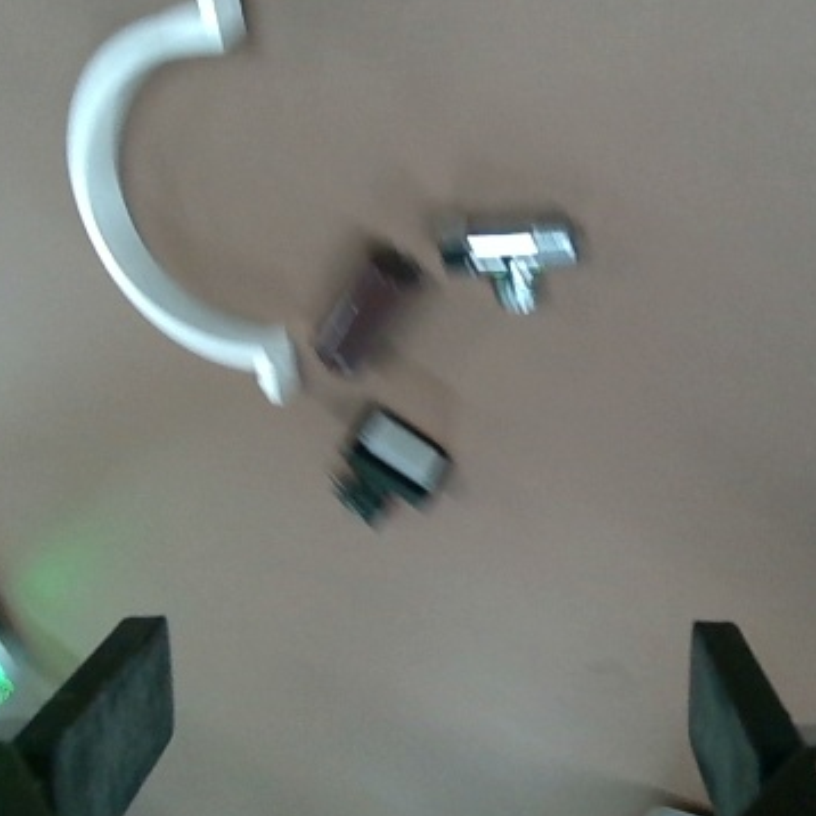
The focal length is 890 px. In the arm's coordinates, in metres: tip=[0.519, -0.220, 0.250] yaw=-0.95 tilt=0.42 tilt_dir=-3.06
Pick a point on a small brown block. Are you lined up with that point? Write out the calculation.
Small brown block: pixel (363, 311)
Going straight down, the gripper lands at: (586, 232)
Gap right in the image ≈ -0.099 m
Gap up in the image ≈ -0.036 m
Image right, in the arm's axes = (cos(yaw), sin(yaw)) = (cos(-0.95), sin(-0.95)) = (0.582, -0.813)
Image up, in the arm's axes = (-sin(yaw), cos(yaw)) = (0.813, 0.582)
Move = gap right * image right + gap up * image up = -0.099 * (0.582, -0.813) + (-0.036) * (0.813, 0.582) = (-0.087, 0.060) m
New position = tip + move = (0.519, -0.220) + (-0.087, 0.060) = (0.432, -0.160) m
Length of the move = sqrt((-0.087)^2 + 0.060^2) = 0.106 m
Lined up (within 0.02 m)? 0.106 >= 0.02, so no
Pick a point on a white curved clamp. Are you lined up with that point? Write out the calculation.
White curved clamp: pixel (101, 183)
Going straight down, the gripper lands at: (586, 232)
Gap right in the image ≈ -0.231 m
Gap up in the image ≈ 0.015 m
Image right, in the arm's axes = (cos(yaw), sin(yaw)) = (cos(-0.95), sin(-0.95)) = (0.582, -0.813)
Image up, in the arm's axes = (-sin(yaw), cos(yaw)) = (0.813, 0.582)
Move = gap right * image right + gap up * image up = -0.231 * (0.582, -0.813) + 0.015 * (0.813, 0.582) = (-0.122, 0.197) m
New position = tip + move = (0.519, -0.220) + (-0.122, 0.197) = (0.397, -0.023) m
Length of the move = sqrt((-0.122)^2 + 0.197^2) = 0.232 m
Lined up (within 0.02 m)? 0.232 >= 0.02, so no
